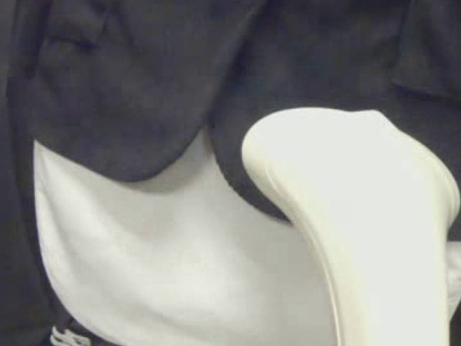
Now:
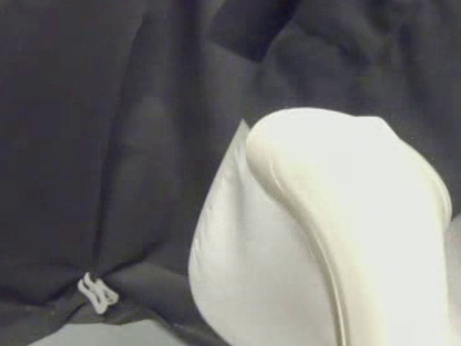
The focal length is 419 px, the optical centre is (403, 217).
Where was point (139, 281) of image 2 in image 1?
hidden
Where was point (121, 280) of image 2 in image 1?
hidden
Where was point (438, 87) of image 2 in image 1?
[151, 37]
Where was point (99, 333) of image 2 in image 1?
out of view
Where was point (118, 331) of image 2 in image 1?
out of view
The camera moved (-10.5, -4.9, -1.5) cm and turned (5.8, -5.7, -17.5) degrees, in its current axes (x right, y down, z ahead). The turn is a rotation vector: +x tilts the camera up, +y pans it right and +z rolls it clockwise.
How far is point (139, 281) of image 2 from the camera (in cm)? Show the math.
Same point in image 1: hidden, so can't triangulate
Depth by eye ≈ 106.8 cm
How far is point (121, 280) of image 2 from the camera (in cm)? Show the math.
Same point in image 1: hidden, so can't triangulate
Depth by eye ≈ 105.6 cm
